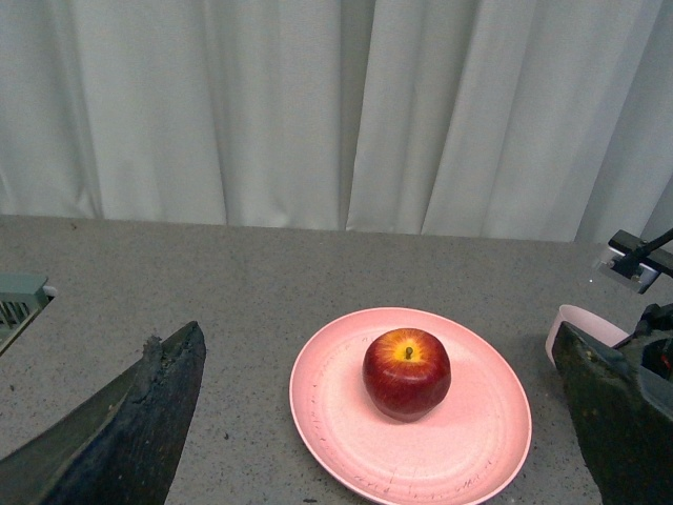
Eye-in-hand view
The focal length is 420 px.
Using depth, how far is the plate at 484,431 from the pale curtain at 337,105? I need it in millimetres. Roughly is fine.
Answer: 454
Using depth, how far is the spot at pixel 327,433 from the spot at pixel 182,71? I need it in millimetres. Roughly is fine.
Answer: 499
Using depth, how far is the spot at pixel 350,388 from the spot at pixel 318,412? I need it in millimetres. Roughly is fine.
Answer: 45
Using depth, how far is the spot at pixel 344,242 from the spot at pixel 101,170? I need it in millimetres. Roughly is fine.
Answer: 402
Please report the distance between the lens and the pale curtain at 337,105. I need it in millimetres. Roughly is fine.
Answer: 597
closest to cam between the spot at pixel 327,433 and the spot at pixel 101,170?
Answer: spot at pixel 327,433
